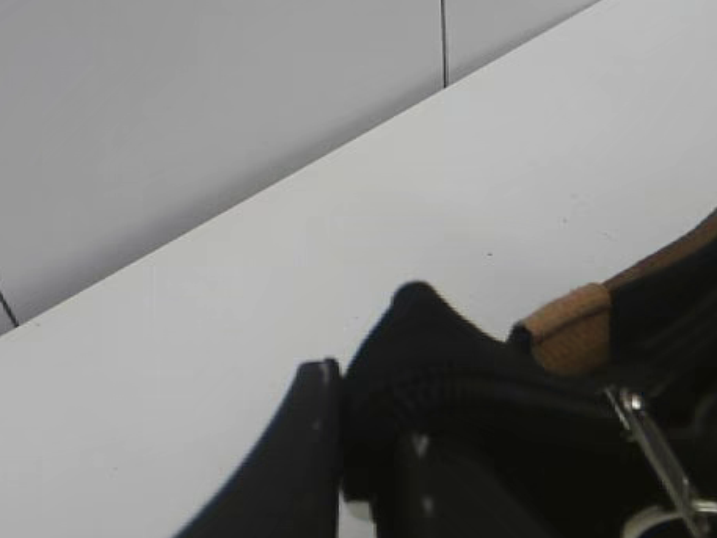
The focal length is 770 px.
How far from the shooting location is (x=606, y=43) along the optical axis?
2.002ft

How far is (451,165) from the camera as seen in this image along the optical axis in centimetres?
50.9

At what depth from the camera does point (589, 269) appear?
432 mm

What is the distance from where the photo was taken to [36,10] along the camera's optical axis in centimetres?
37.6

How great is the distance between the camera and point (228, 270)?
452mm

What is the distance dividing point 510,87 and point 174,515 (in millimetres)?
387

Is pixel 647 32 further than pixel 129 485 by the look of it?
Yes

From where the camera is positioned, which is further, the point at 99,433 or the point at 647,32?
the point at 647,32

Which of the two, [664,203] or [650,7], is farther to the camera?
[650,7]

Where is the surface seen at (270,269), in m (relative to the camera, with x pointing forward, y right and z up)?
(0.450, -0.051, 0.000)

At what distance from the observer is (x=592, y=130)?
0.526 metres

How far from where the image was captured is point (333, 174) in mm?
511

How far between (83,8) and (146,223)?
0.464 ft

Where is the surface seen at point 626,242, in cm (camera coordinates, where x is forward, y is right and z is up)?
(44.6, 15.4, 1.6)

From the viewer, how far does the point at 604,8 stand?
2.141 feet

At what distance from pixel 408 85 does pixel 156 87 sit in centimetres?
21.1

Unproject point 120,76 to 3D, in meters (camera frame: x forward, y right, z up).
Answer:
(0.422, -0.132, 0.107)

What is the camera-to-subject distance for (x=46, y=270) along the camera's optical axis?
0.450m

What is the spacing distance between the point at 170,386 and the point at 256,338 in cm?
5.1

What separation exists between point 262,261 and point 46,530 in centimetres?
18.2

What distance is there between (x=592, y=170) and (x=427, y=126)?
0.389 ft
